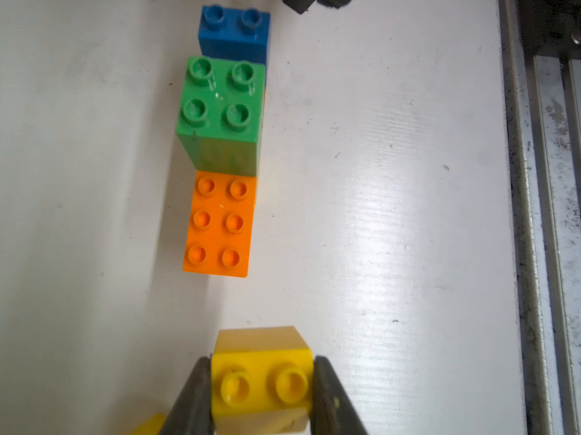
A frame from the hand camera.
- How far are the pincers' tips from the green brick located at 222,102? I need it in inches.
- 4in
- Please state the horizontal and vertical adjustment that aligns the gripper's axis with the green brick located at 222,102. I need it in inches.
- 1in left, then 3in up
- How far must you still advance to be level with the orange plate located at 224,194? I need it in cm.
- 6cm
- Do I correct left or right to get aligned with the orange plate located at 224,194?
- Left
